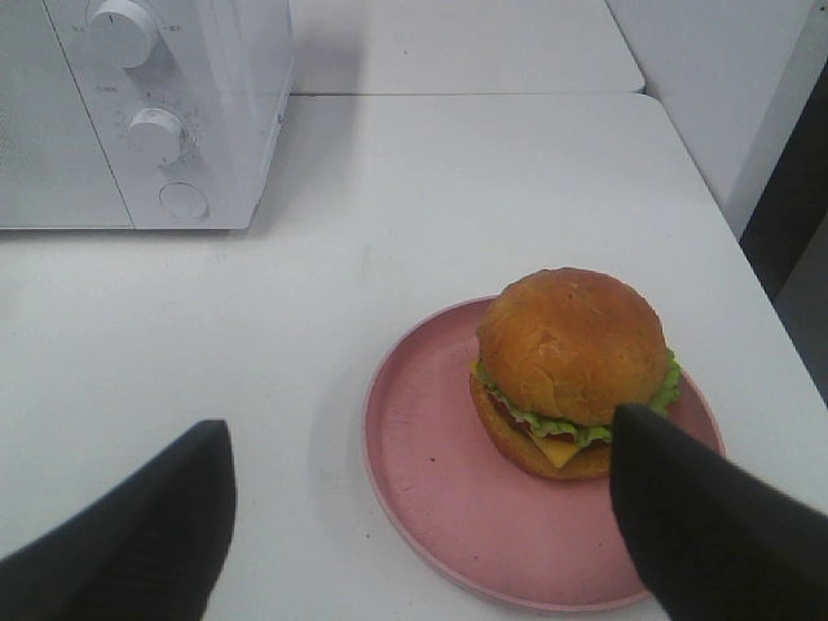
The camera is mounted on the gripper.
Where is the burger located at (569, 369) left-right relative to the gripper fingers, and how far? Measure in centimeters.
7.9 cm right
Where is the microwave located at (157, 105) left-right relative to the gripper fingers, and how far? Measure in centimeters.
17.1 cm left
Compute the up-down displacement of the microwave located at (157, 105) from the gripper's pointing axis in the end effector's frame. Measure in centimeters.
3.6 cm up
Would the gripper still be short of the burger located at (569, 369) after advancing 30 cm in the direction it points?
nope
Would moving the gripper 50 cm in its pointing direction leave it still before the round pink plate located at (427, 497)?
nope
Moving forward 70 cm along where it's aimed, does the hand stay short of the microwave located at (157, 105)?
nope
